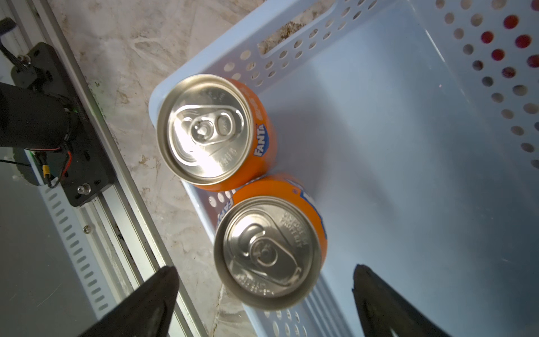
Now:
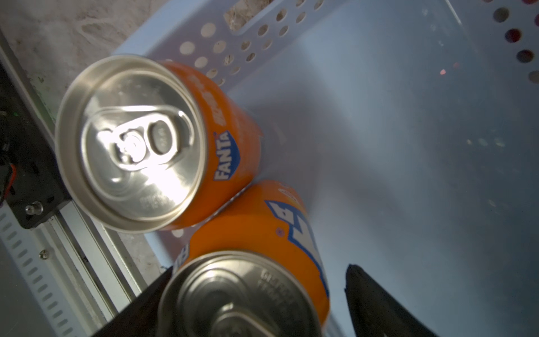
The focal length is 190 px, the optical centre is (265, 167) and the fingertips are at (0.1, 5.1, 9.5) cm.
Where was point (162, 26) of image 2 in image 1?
[215, 52]
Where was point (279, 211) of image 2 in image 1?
[293, 183]
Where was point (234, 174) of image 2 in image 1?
[265, 153]
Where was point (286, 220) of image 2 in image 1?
[298, 187]
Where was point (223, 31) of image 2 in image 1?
[255, 55]
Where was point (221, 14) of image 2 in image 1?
[256, 44]
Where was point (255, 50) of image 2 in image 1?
[276, 68]
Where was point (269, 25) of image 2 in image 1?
[288, 51]
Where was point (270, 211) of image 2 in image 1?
[287, 182]
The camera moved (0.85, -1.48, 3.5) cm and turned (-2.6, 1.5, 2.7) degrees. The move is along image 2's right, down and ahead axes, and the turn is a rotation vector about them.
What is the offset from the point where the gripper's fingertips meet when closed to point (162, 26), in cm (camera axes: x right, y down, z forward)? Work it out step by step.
Match in image 1: (215, 52)
Lens distortion: small
With the camera's turn undone = (215, 52) rotated by (2.6, -1.5, -2.7) degrees = (202, 42)
Disparity in x = 202 - 162 = 40 px
Pixels from centre = 202 - 265 = -63 px
Depth = (focal length * move right - pixels from centre * move ahead) / disparity = (190 * 0.85 - (-63) * 3.5) / 40 = (161.5 - (-220.5)) / 40 = 382 / 40 = 9.6 cm
Right of the camera ~ -5.2 cm
Down from the camera ~ -6.6 cm
Offset = (right, down, depth) - fingertips = (-5.2, -6.6, 9.6) - (0.1, 5.1, 9.5) = (-5.3, -11.7, 0.1) cm
Between the fingers? no
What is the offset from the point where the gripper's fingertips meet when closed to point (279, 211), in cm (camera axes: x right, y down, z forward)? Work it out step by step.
Match in image 1: (293, 183)
Lens distortion: small
With the camera's turn undone = (293, 183) rotated by (2.6, -1.5, -2.7) degrees = (288, 173)
Disparity in y = 173 - 211 = -38 px
Pixels from centre = 173 - 167 = 6 px
Depth = (focal length * move down - pixels from centre * move ahead) / disparity = (190 * (-1.48) - 6 * 3.5) / (-38) = (-281.2 - 21) / (-38) = -302.2 / (-38) = 8.0 cm
Right of the camera = (x - centre x) * depth / focal length = (279 - 265) * 8.0 / 190 = 0.6 cm
Down from the camera = (y - centre y) * depth / focal length = (211 - 167) * 8.0 / 190 = 1.9 cm
Offset = (right, down, depth) - fingertips = (0.6, 1.9, 8.0) - (0.1, 5.1, 9.5) = (0.5, -3.2, -1.5) cm
Between the fingers? no
